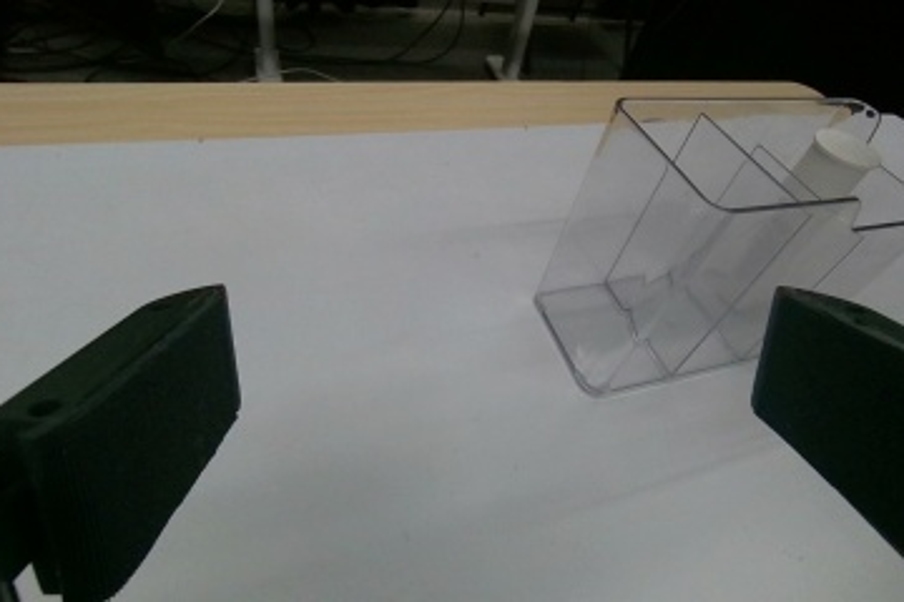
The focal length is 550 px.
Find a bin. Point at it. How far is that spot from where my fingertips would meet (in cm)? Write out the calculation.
Where the fingertips would meet: at (506, 337), depth ≈ 11.4 cm
Bin: at (709, 267), depth ≈ 17.2 cm
Ahead = object depth − fingertip depth = 17.2 − 11.4 = 5.8 cm
Right of the fingertips ≈ 6.9 cm
Down from the fingertips ≈ -1.8 cm
Straight-line distance = √(ahead² + right² + down²) = √(5.8² + 6.9² + (-1.8)²) = 9.2 cm
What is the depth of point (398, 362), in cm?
22.3
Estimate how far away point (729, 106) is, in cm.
21.1
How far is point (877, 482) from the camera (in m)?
0.08
